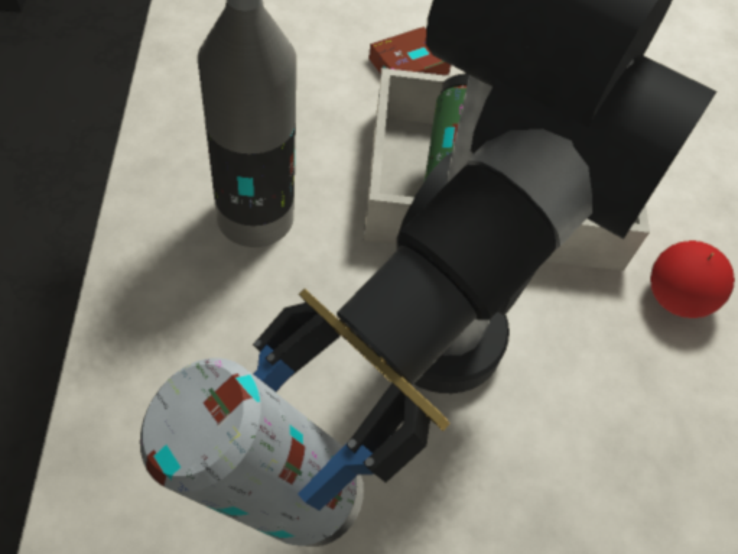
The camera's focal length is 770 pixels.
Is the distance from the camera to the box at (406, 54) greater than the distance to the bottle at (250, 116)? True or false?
True
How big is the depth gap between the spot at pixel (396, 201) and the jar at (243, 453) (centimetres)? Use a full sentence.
The depth of the spot at pixel (396, 201) exceeds that of the jar at (243, 453) by 44.7cm.
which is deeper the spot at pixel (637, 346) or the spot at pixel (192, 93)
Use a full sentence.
Between the spot at pixel (192, 93) and the spot at pixel (637, 346), the one that lies farther from the camera is the spot at pixel (192, 93).
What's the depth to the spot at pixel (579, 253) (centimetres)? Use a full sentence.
The camera sees the spot at pixel (579, 253) at a depth of 86.5cm.
